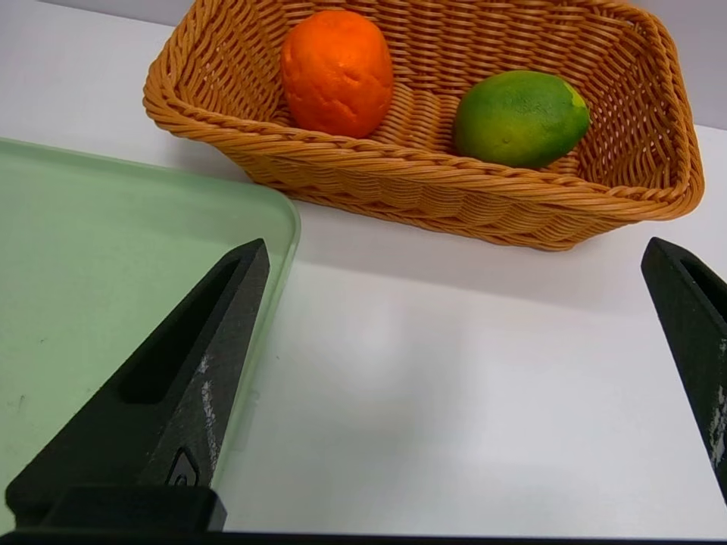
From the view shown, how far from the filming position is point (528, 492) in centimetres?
24.2

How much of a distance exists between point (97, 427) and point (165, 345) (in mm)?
19

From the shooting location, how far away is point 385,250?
12.90 inches

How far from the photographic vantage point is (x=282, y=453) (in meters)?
0.25

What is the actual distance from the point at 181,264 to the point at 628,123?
0.992 feet

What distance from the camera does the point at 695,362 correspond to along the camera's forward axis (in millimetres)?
95

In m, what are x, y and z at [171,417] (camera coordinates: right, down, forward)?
(-0.027, 0.021, 0.074)

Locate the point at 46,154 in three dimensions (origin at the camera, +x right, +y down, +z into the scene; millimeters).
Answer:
(-210, -79, 351)

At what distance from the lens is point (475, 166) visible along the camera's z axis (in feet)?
0.80

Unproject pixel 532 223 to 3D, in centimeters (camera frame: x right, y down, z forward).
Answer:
(10.1, -2.9, 28.5)

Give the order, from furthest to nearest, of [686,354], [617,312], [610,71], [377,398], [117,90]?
[117,90] > [610,71] > [617,312] > [377,398] > [686,354]

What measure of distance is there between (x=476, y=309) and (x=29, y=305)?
0.26 m

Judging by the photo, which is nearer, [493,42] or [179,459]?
[179,459]

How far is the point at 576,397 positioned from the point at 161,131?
1.113ft

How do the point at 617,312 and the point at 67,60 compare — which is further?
the point at 67,60

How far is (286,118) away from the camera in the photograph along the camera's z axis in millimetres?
368

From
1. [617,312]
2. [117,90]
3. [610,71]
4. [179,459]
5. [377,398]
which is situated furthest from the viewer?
[117,90]

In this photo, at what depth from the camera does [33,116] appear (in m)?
0.38

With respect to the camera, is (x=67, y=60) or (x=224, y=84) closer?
(x=224, y=84)

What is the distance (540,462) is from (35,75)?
0.46 meters

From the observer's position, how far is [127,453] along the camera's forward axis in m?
0.07

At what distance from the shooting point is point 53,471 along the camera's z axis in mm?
67

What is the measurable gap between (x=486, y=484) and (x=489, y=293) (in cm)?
11.7
